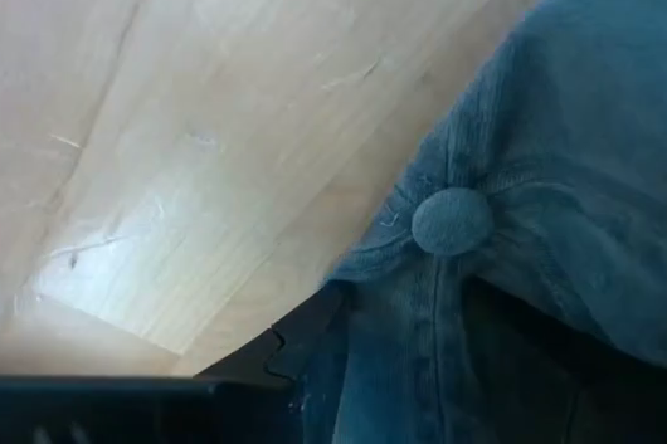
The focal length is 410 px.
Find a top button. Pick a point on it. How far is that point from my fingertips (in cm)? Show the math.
Where the fingertips would meet: at (394, 293), depth ≈ 11.0 cm
Top button: at (452, 218), depth ≈ 8.8 cm
Ahead = object depth - fingertip depth = 8.8 - 11.0 = -2.2 cm
Right of the fingertips ≈ 1.0 cm
Down from the fingertips ≈ -2.0 cm
Straight-line distance = sqrt(ahead^2 + right^2 + down^2) = sqrt((-2.2)^2 + 1.0^2 + (-2.0)^2) = 3.1 cm
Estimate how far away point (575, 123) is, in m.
0.079
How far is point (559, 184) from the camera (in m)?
0.084
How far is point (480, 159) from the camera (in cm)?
8.5
